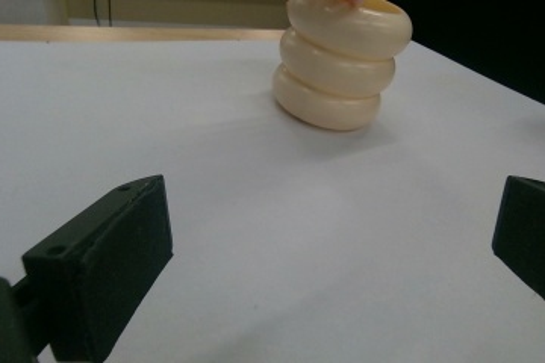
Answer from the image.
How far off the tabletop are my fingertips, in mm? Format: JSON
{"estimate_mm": 72}
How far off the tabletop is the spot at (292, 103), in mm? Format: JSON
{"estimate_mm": 16}
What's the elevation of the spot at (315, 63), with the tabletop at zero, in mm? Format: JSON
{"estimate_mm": 55}
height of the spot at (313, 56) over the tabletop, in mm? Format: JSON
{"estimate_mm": 59}
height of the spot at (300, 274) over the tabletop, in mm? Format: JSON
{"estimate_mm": 0}
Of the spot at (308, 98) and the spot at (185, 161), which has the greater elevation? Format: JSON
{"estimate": "spot at (308, 98)"}
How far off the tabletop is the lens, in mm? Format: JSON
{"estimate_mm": 140}
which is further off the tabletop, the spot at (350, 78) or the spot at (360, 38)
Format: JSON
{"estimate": "spot at (360, 38)"}
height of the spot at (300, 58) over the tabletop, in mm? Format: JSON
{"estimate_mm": 53}
